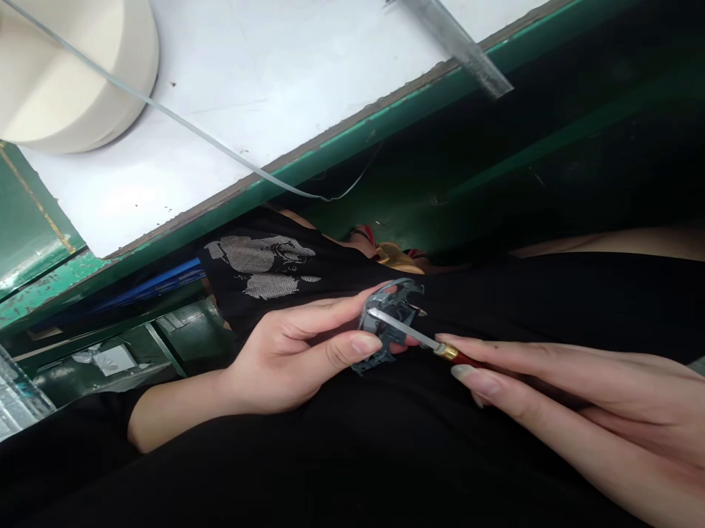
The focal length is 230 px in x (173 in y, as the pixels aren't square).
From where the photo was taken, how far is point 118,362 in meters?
1.048

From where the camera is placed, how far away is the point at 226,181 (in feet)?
0.615

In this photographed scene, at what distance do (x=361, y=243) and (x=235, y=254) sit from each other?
1.400 ft

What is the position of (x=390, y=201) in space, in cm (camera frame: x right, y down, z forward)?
(13.0, -30.5, 91.5)

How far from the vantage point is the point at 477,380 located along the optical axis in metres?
0.156

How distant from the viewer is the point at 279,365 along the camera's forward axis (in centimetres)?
14.6

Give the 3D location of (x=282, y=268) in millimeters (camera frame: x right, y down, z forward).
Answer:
(-111, 9, 356)

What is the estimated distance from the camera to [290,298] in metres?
0.342

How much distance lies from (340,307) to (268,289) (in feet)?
0.697

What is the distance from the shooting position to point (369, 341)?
150 mm

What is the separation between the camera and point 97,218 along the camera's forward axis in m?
0.190

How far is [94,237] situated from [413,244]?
0.913 meters

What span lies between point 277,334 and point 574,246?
1.775ft

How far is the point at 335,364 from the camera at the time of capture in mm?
151

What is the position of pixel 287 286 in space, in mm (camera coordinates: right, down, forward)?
(-98, 46, 339)

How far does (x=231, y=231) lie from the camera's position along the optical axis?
14.39 inches
